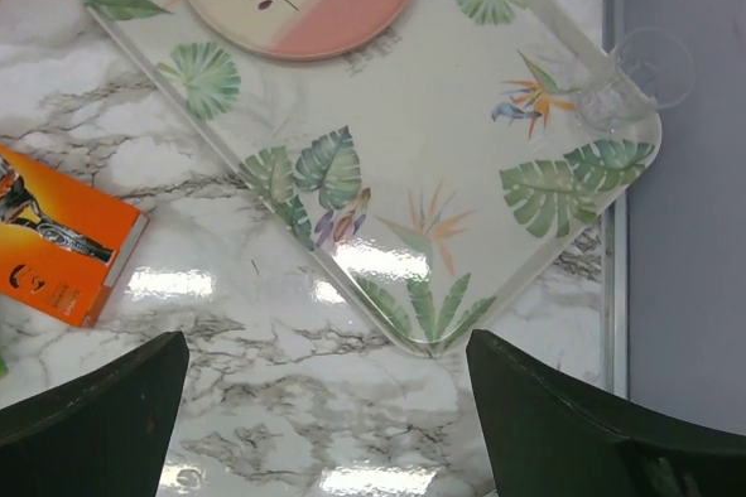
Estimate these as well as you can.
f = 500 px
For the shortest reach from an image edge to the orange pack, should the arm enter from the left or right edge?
left
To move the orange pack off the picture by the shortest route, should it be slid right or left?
left
